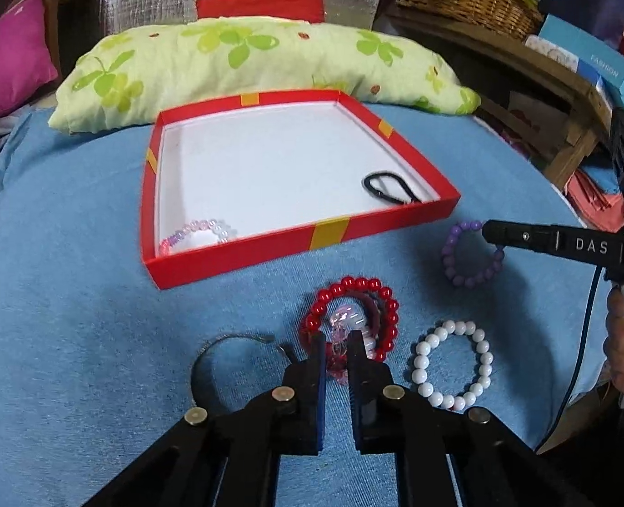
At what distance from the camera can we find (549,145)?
0.532 m

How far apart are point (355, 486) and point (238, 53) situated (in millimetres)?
477

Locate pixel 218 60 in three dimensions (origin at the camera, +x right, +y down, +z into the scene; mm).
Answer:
(-136, -273, 309)

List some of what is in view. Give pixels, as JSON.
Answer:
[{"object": "red cushion", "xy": [260, 3]}, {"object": "blue cloth", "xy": [83, 319]}]

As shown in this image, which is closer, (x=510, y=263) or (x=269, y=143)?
(x=510, y=263)

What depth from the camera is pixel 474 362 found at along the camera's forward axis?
0.161 m

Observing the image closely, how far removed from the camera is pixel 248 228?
210mm

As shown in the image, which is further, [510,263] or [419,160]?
[419,160]

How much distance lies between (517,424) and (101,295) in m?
0.320

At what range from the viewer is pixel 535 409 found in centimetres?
13.7

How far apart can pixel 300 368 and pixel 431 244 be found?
174 mm

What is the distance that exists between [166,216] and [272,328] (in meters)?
0.133

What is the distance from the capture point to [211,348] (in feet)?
0.499

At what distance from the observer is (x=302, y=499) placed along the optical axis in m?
0.107

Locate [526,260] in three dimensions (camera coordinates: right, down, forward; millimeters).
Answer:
(227, 4, 232)

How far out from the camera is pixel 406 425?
0.061 meters

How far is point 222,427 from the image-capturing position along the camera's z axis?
0.068 meters

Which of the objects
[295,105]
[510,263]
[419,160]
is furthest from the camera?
[295,105]
